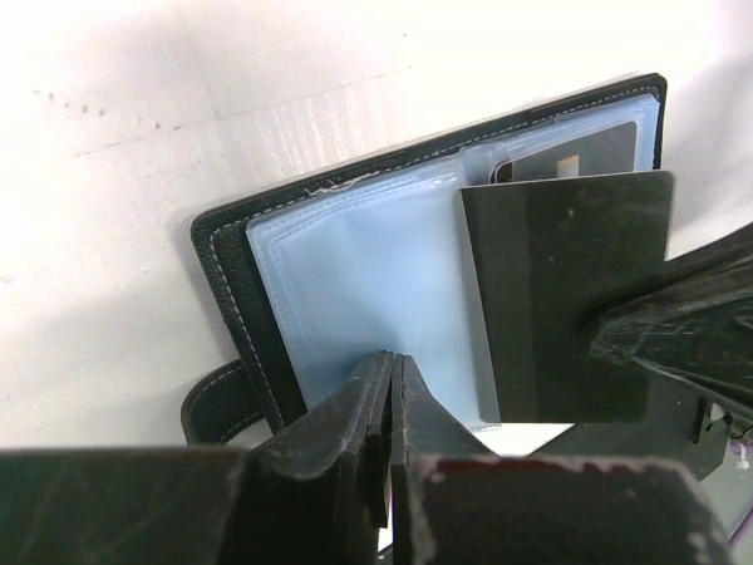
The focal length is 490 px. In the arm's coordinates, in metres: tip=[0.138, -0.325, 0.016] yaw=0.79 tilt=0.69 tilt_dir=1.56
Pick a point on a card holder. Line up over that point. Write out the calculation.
Card holder: at (227, 231)
Where the gripper would land: (379, 347)
Error right in the picture ≈ -0.042 m
Error up in the picture ≈ 0.045 m
Picture right, in the arm's axes = (cos(yaw), sin(yaw)) = (cos(0.79), sin(0.79)) = (0.704, 0.710)
Picture up, in the arm's axes = (-sin(yaw), cos(yaw)) = (-0.710, 0.704)
Move = error right × picture right + error up × picture up = -0.042 × (0.704, 0.710) + 0.045 × (-0.710, 0.704) = (-0.062, 0.002) m
Target = tip + move = (0.138, -0.325) + (-0.062, 0.002) = (0.076, -0.323) m
Length of the move = √((-0.062)² + 0.002²) = 0.062 m
Lined up already (within 0.02 m)? 0.062 ≥ 0.02, so no
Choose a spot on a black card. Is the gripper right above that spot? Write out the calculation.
Black card: at (565, 250)
Where the gripper would land: (379, 347)
Error right in the picture ≈ 0.041 m
Error up in the picture ≈ 0.035 m
Picture right, in the arm's axes = (cos(yaw), sin(yaw)) = (cos(0.79), sin(0.79)) = (0.704, 0.710)
Picture up, in the arm's axes = (-sin(yaw), cos(yaw)) = (-0.710, 0.704)
Move = error right × picture right + error up × picture up = 0.041 × (0.704, 0.710) + 0.035 × (-0.710, 0.704) = (0.004, 0.054) m
Target = tip + move = (0.138, -0.325) + (0.004, 0.054) = (0.142, -0.271) m
Length of the move = √(0.004² + 0.054²) = 0.054 m
Lined up (within 0.02 m)? 0.054 ≥ 0.02, so no
